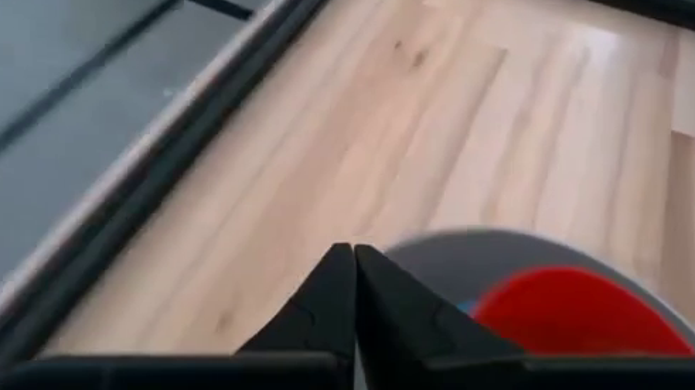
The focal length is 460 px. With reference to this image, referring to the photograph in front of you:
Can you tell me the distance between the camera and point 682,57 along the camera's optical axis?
0.34m

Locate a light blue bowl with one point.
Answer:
(467, 308)

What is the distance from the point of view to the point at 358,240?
9.47 inches

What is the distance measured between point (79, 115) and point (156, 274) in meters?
1.38

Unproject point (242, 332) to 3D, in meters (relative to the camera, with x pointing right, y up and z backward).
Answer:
(-0.049, -0.064, -0.210)

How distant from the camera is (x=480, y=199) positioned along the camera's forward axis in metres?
0.26

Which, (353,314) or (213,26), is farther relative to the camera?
(213,26)

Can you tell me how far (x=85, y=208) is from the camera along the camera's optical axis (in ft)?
0.73

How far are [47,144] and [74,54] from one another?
0.39 metres

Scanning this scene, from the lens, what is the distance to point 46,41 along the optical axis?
1.50 meters

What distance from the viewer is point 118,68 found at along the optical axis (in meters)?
1.46

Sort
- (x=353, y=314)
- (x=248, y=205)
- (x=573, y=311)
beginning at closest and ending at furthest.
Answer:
(x=353, y=314)
(x=573, y=311)
(x=248, y=205)

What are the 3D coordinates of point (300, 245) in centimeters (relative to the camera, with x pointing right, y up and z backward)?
(-2.5, -2.6, -23.7)

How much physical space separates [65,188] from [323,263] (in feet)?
4.48

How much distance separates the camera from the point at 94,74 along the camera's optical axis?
1.44m

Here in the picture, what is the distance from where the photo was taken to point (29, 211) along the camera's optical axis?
1169 millimetres

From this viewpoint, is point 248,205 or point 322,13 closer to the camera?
point 248,205

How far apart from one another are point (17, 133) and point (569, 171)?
5.001 feet
